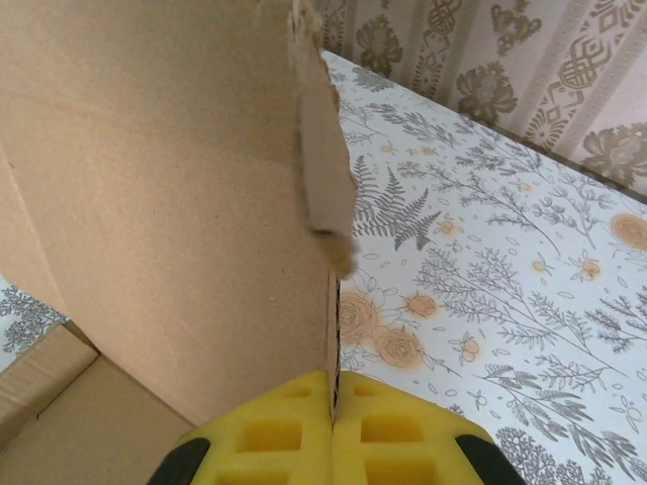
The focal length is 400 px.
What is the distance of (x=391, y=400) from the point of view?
0.246 ft

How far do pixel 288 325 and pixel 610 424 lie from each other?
0.26 metres

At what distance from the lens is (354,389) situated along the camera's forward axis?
3.15 inches

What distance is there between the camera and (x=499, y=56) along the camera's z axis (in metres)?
0.38

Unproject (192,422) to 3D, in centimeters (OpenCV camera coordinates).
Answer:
(-7.9, 10.7, 23.2)

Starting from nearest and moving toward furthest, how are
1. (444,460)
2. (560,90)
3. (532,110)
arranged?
1. (444,460)
2. (560,90)
3. (532,110)

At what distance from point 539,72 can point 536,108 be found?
36 mm

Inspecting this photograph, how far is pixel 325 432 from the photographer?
0.07 meters

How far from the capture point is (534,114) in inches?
15.58

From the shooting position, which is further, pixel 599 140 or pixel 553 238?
pixel 599 140

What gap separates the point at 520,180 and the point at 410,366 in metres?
0.22

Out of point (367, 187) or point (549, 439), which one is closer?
point (549, 439)

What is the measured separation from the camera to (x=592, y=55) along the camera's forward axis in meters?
0.33

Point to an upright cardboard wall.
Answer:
(183, 202)

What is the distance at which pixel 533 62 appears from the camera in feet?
1.20

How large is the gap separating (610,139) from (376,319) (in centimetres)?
28.4

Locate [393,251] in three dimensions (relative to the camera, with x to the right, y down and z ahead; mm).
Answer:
(55, 7, 325)

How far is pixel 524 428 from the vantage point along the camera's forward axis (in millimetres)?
247
